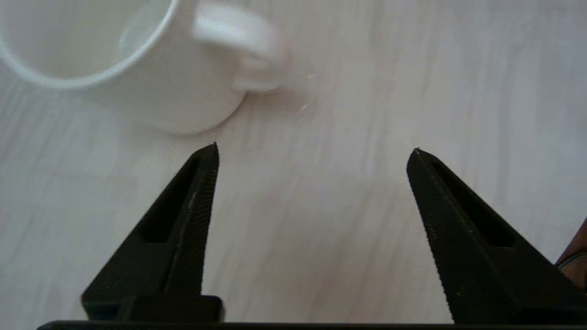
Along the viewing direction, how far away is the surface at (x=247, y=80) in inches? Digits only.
6.7
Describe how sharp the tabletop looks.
Soft and slightly blurry.
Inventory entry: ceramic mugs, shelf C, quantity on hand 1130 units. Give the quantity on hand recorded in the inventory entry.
The recorded quantity on hand is 1130 units.
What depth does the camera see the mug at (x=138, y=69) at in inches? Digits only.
4.8
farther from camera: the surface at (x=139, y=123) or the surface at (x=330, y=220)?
surface at (x=139, y=123)
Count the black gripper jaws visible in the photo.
Two jaws.
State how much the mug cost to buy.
I can't tell the mug's price from the photo.
